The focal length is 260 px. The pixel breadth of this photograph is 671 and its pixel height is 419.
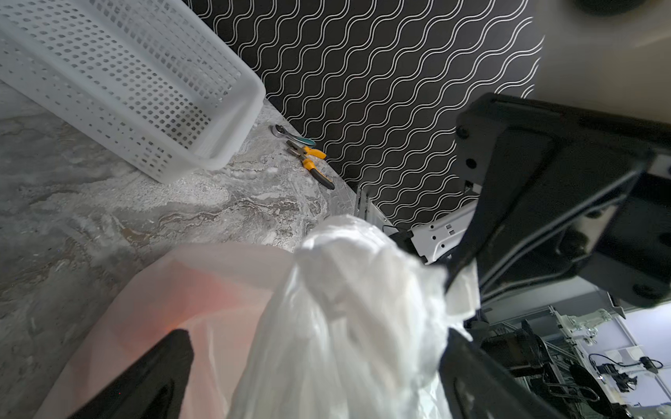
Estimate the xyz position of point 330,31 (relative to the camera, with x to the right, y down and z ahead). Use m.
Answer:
(-0.013, -0.392, 0.598)

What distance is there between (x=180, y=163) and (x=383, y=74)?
52.1 cm

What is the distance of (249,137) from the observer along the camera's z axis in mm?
526

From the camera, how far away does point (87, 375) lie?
21.3 centimetres

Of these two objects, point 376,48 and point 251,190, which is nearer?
point 251,190

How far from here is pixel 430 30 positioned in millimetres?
564

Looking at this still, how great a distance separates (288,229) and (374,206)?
416 mm

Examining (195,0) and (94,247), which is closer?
(94,247)

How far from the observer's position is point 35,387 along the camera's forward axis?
18.8 cm

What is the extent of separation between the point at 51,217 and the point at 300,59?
1.895 ft

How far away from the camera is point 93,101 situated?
8.87 inches

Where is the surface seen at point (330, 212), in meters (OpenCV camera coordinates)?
(-0.015, 0.004, 0.629)

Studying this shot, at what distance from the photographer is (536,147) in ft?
0.41

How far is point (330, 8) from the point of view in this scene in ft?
1.88

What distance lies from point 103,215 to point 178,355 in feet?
0.89

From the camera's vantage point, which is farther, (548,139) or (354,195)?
(354,195)

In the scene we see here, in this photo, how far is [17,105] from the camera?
0.25 m
